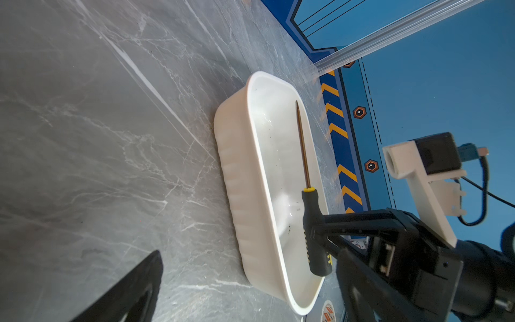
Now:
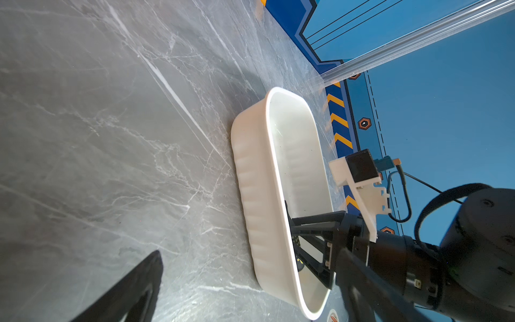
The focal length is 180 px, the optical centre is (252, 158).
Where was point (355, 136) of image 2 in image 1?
[350, 126]
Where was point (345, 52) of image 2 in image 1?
[338, 39]
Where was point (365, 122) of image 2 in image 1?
[360, 111]
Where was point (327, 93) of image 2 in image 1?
[322, 83]
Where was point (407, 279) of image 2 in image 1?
moved
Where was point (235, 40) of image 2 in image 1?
[218, 24]
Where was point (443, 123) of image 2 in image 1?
[438, 109]
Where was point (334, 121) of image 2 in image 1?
[329, 110]
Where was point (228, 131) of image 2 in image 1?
[211, 120]
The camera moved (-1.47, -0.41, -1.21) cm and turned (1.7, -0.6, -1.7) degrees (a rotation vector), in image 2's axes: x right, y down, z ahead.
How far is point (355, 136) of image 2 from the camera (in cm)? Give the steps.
In image 1: (350, 126)
Lens distortion: small
Corrected for the turn = (350, 126) rotated by (-1.7, 0.6, 1.7) degrees = (353, 134)
Shift in x = 353 − 355 = -2 px, too small to triangulate
Estimated depth ≈ 73.2 cm
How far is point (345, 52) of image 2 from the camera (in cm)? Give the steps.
In image 1: (338, 39)
Lens distortion: small, but non-square pixels can throw off triangulation
Estimated depth ≈ 65.5 cm
